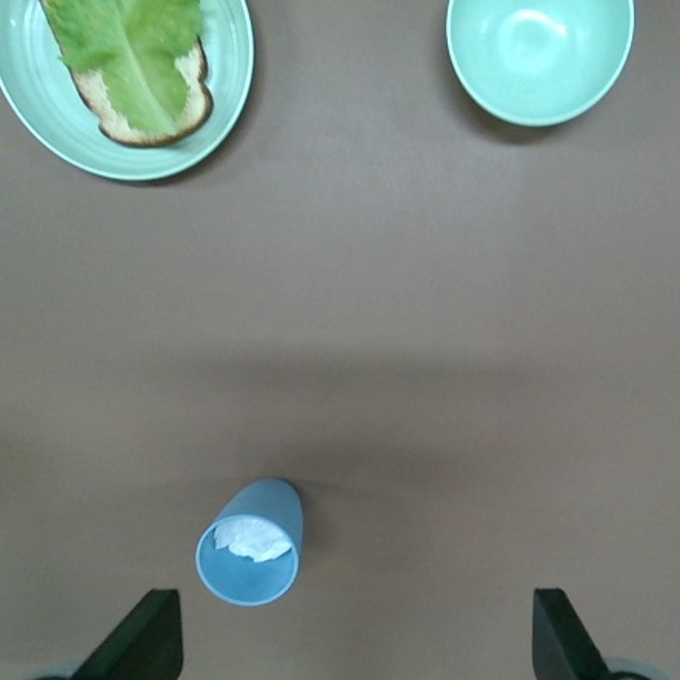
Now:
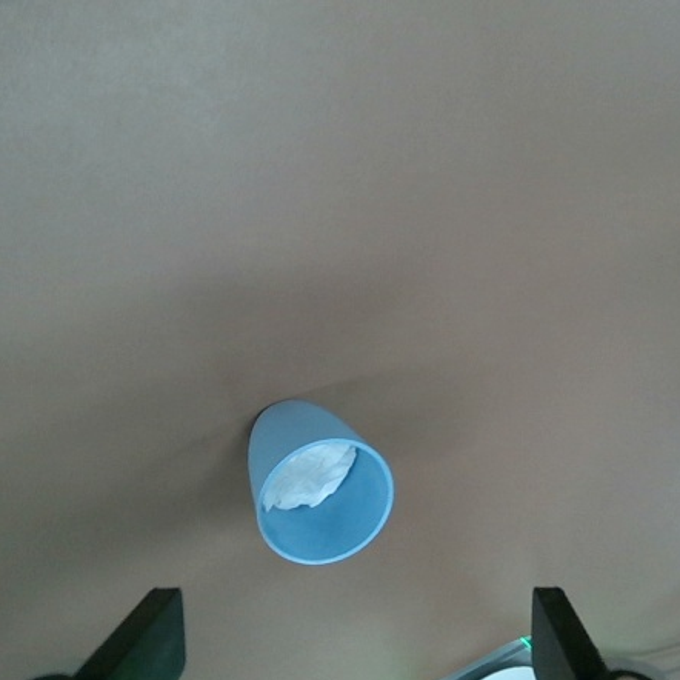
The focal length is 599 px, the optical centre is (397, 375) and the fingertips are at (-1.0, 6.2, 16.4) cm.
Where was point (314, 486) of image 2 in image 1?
[261, 548]
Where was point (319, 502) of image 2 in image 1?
[261, 560]
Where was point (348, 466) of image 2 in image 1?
[288, 546]
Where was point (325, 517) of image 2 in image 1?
[255, 573]
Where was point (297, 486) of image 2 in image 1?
[249, 542]
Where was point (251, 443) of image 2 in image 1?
[235, 497]
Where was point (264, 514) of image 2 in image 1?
[210, 547]
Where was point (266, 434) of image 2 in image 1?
[242, 496]
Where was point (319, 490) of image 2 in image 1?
[263, 551]
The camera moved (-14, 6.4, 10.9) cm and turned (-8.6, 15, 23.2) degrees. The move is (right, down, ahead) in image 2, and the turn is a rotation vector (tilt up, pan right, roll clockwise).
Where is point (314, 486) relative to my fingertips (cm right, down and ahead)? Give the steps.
In image 1: (261, 548)
Lens distortion: small
Without the rotation = (261, 548) rotated by (8.6, -15, -23.2) degrees = (163, 539)
Shift in x = 163 − 314 = -151 px
Pixels from centre = 163 − 397 = -234 px
Depth = (focal length × move right − pixels from centre × move ahead) / shift = (599 × (-14) − (-234) × 10.9) / (-151) = (-8386 − (-2550.6)) / (-151) = -5835.4 / (-151) = 38.6 cm
Right of the camera = (x − centre x) × depth / focal length = (314 − 397) × 38.6 / 599 = -5.3 cm
Down from the camera = (y − centre y) × depth / focal length = (486 − 375) × 38.6 / 599 = 7.2 cm
From the fingertips = (right, down, depth) − fingertips = (-5.3, 7.2, 38.6) − (-1.0, 6.2, 16.4) = (-4.3, 1.0, 22.2) cm
Between the fingers? no
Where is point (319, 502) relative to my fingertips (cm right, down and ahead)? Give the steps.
In image 1: (261, 560)
Lens distortion: small
Without the rotation = (261, 560) rotated by (8.6, -15, -23.2) degrees = (169, 549)
Shift in x = 169 − 319 = -150 px
Pixels from centre = 169 − 397 = -228 px
Depth = (focal length × move right − pixels from centre × move ahead) / shift = (599 × (-14) − (-228) × 10.9) / (-150) = (-8386 − (-2485.2)) / (-150) = -5900.8 / (-150) = 39.3 cm
Right of the camera = (x − centre x) × depth / focal length = (319 − 397) × 39.3 / 599 = -5.1 cm
Down from the camera = (y − centre y) × depth / focal length = (502 − 375) × 39.3 / 599 = 8.3 cm
From the fingertips = (right, down, depth) − fingertips = (-5.1, 8.3, 39.3) − (-1.0, 6.2, 16.4) = (-4.1, 2.1, 22.9) cm
Between the fingers? no
